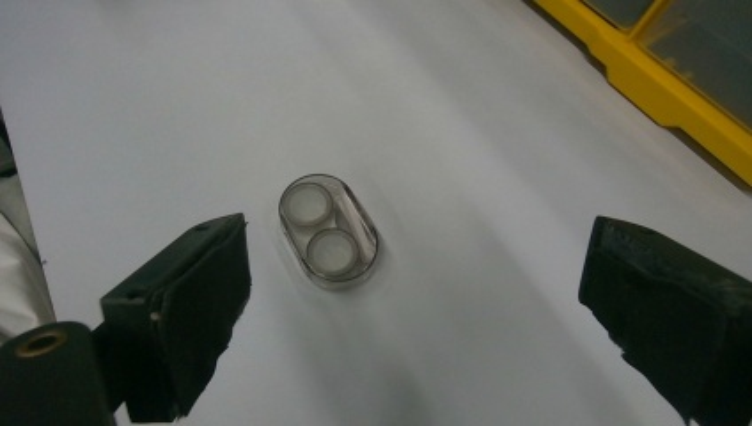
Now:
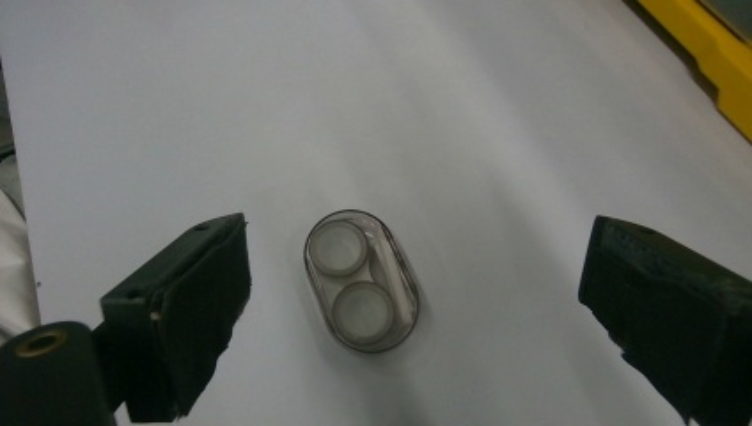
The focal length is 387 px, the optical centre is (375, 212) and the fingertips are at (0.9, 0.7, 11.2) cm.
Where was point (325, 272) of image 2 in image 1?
[297, 223]
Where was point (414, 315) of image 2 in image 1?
[374, 252]
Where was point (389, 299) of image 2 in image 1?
[353, 240]
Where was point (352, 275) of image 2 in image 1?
[320, 224]
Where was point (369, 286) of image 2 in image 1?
[336, 232]
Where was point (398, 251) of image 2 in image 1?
[358, 205]
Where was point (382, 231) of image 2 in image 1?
[343, 189]
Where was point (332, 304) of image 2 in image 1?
[305, 247]
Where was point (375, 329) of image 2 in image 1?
[342, 264]
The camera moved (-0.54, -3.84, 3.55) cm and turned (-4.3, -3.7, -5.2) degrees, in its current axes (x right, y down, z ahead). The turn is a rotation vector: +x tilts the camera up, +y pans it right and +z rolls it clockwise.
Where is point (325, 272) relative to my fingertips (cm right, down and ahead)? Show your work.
Same point in image 1: (297, 223)
Lens distortion: small
Corrected for the turn = (297, 223) rotated by (4.3, 3.7, 5.2) degrees = (323, 188)
Parallax in y = 188 − 272 = -84 px
Pixels from centre = 188 − 212 = -24 px
Depth = (focal length × move down − pixels from centre × move ahead) / parallax = (387 × (-3.84) − (-24) × 3.55) / (-84) = (-1486.08 − (-85.2)) / (-84) = -1400.88 / (-84) = 16.7 cm
Right of the camera = (x − centre x) × depth / focal length = (325 − 375) × 16.7 / 387 = -2.2 cm
Down from the camera = (y − centre y) × depth / focal length = (272 − 212) × 16.7 / 387 = 2.6 cm
Offset = (right, down, depth) − fingertips = (-2.2, 2.6, 16.7) − (0.9, 0.7, 11.2) = (-3.1, 1.9, 5.5) cm
Between the fingers? no
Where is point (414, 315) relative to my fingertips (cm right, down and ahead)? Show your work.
Same point in image 1: (374, 252)
Lens distortion: small
Corrected for the turn = (374, 252) rotated by (4.3, 3.7, 5.2) degrees = (397, 224)
Parallax in y = 224 − 315 = -91 px
Pixels from centre = 224 − 212 = 12 px
Depth = (focal length × move down − pixels from centre × move ahead) / parallax = (387 × (-3.84) − 12 × 3.55) / (-91) = (-1486.08 − 42.6) / (-91) = -1528.68 / (-91) = 16.8 cm
Right of the camera = (x − centre x) × depth / focal length = (414 − 375) × 16.8 / 387 = 1.7 cm
Down from the camera = (y − centre y) × depth / focal length = (315 − 212) × 16.8 / 387 = 4.5 cm
Offset = (right, down, depth) − fingertips = (1.7, 4.5, 16.8) − (0.9, 0.7, 11.2) = (0.8, 3.8, 5.6) cm
Between the fingers? no
